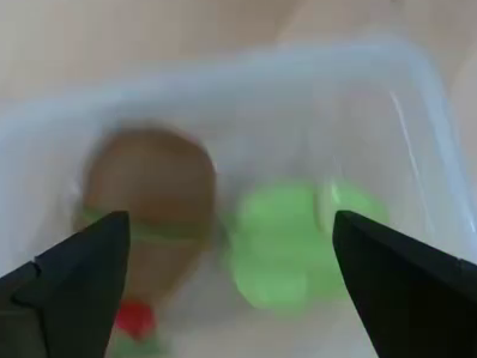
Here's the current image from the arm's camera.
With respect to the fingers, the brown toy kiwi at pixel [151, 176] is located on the left.
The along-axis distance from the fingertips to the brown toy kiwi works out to 25mm.
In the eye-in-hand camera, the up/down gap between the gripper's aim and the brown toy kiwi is 7mm up.
